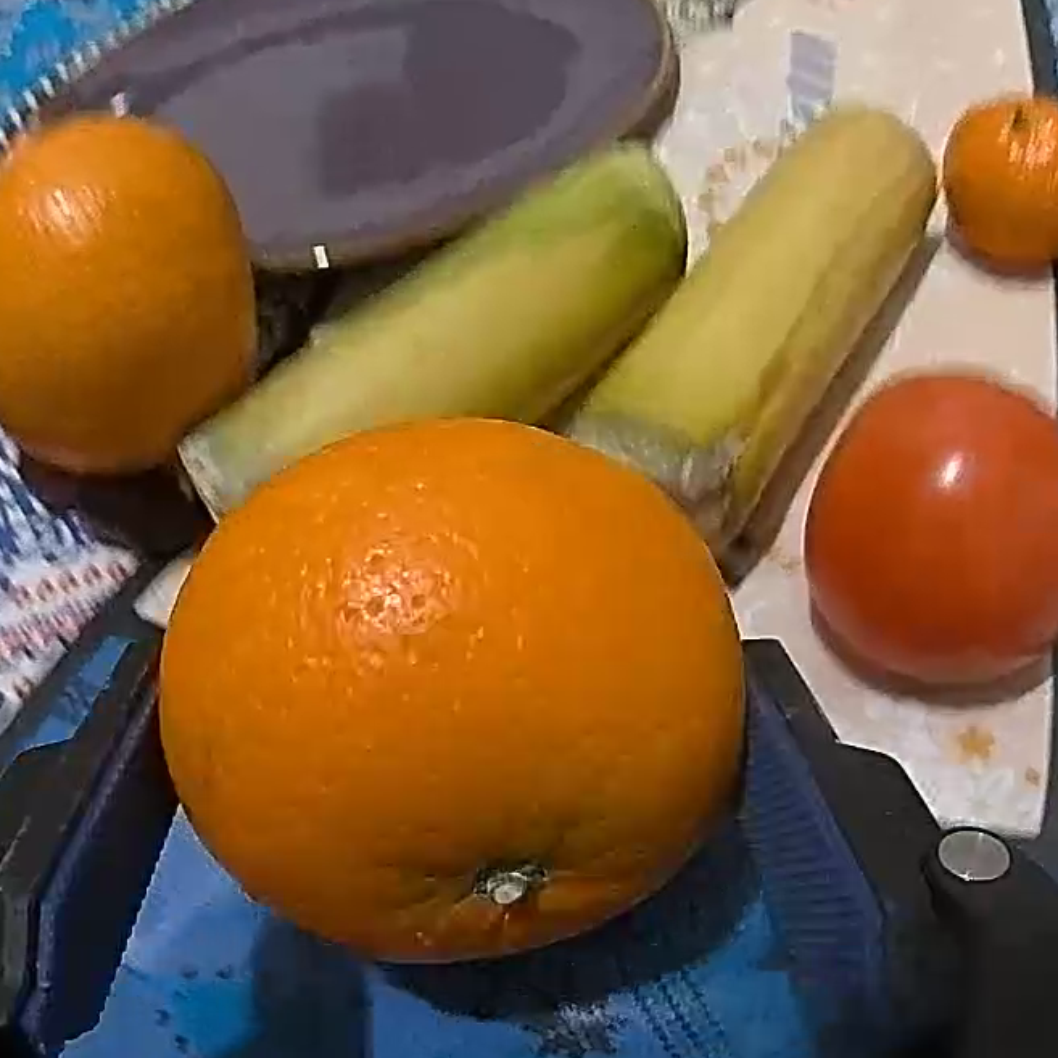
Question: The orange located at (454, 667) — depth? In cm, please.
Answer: About 8.8 cm.

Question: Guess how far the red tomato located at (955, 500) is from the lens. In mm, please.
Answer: Somewhere near 124 mm.

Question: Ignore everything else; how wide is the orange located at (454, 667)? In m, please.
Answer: Approximately 0.061 m.

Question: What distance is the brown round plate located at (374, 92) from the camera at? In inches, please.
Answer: Somewhere near 11.5 in.

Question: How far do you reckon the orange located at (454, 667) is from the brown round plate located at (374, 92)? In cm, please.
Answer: Somewhere around 23.9 cm.

